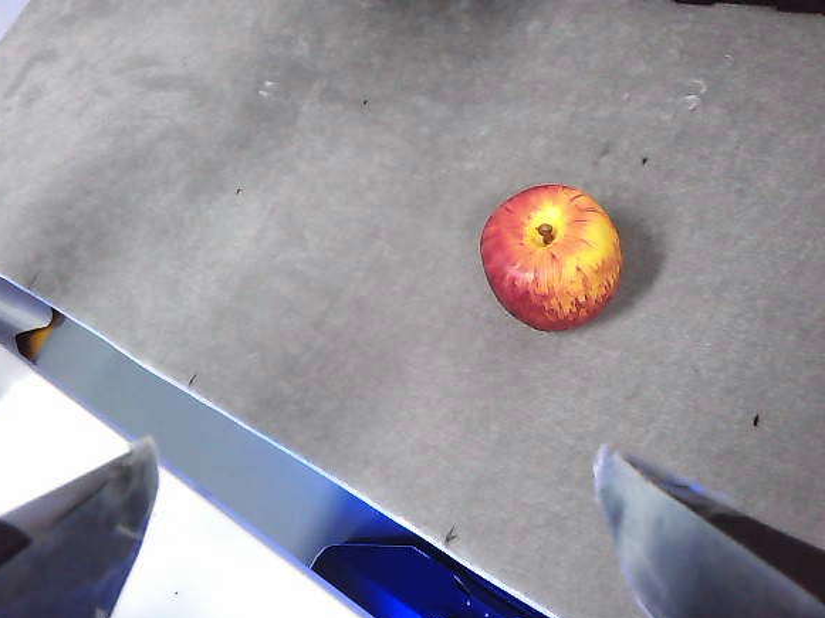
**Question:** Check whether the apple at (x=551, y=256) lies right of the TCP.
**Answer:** Yes.

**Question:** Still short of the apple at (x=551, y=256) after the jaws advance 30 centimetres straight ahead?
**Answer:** No.

